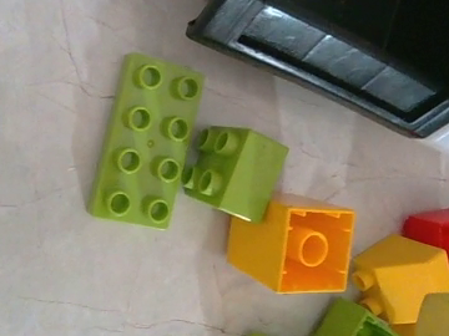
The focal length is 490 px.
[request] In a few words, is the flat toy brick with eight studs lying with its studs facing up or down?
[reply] Studs facing up
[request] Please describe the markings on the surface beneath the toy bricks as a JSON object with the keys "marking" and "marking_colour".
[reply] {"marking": "thin, irregular vein-like lines", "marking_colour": "reddish-brown"}
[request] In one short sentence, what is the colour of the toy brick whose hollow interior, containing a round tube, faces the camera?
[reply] The brick is yellow-orange.
[request] What distance along the pointing axis separates the jaws from the lime green two-by-four brick at (146, 141) (centimeters)?
[reply] 9.8 centimeters from the fingertips.
